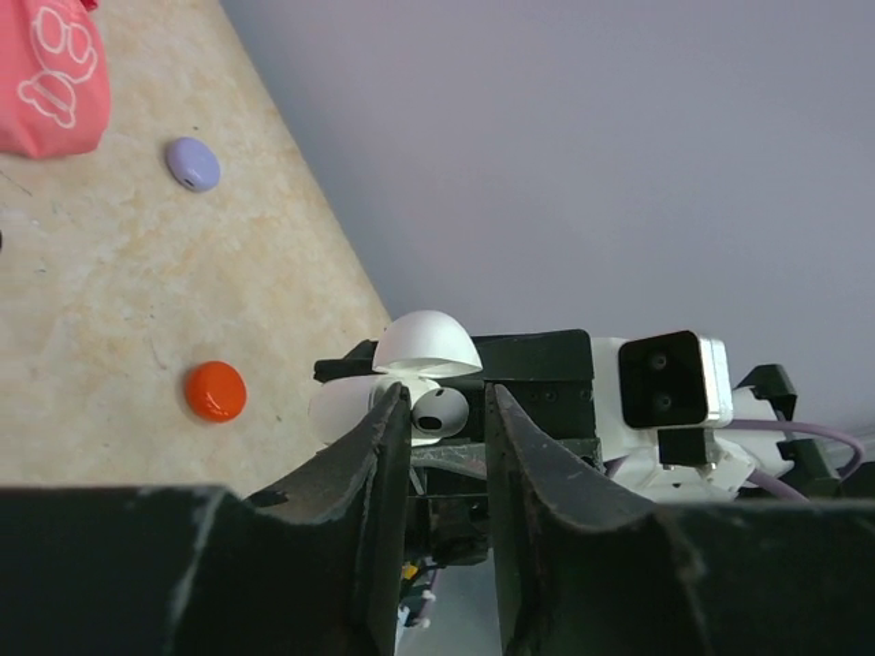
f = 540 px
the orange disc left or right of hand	left
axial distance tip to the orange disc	14.6 cm
